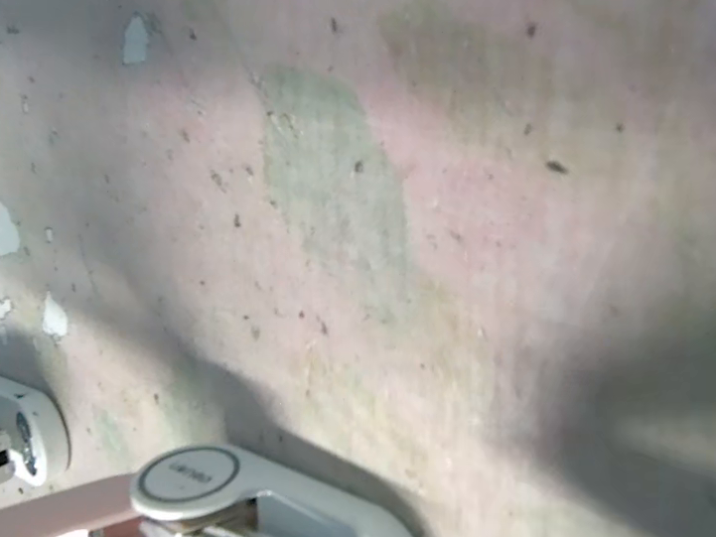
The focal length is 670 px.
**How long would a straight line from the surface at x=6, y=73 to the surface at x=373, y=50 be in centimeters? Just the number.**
14.1

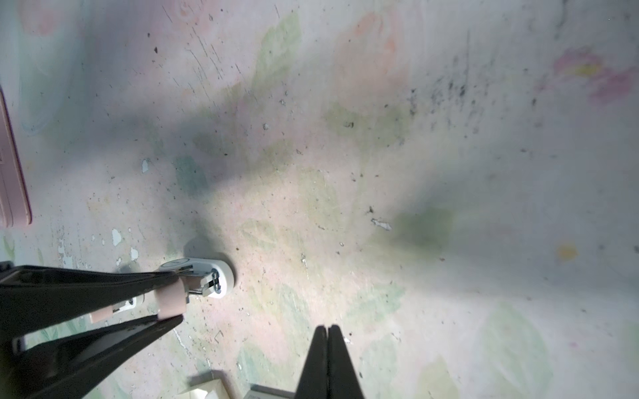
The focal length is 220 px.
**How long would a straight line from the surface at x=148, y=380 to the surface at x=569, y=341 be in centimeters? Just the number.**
38.3

